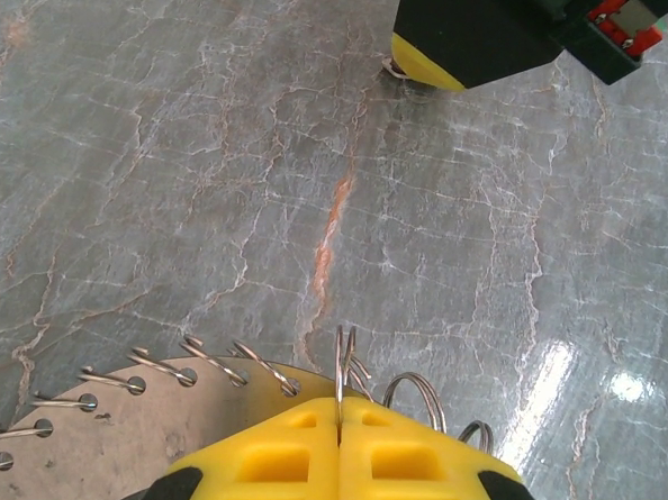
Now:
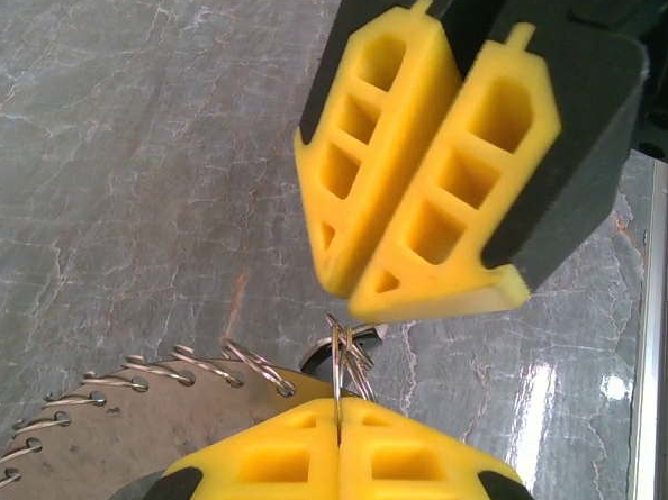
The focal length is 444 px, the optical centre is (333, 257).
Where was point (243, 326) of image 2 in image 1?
[342, 241]
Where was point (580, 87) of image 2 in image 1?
moved
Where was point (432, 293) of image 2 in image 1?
moved
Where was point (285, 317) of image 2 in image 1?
[391, 239]
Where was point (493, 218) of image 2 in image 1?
moved
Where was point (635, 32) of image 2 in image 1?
moved
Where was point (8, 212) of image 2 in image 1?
[86, 66]
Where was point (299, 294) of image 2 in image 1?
[410, 217]
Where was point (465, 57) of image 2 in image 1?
moved
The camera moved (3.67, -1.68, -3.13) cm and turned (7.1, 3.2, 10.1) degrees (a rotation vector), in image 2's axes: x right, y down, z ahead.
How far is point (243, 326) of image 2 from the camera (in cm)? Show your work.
Match in image 1: (342, 241)
Lens distortion: small
With the camera's turn undone = (342, 241) rotated by (-7.1, -3.2, -10.1) degrees = (319, 297)
Disparity in x = 319 - 243 = 76 px
Pixels from centre = 319 - 333 = -14 px
Depth = (focal length * move right - pixels from centre * move ahead) / disparity = (444 * 3.67 - (-14) * (-3.13)) / 76 = (1629.48 - 43.82) / 76 = 1585.66 / 76 = 20.9 cm
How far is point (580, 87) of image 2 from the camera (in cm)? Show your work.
Match in image 1: it moved, so can't triangulate
Estimated depth ≈ 6.7 cm
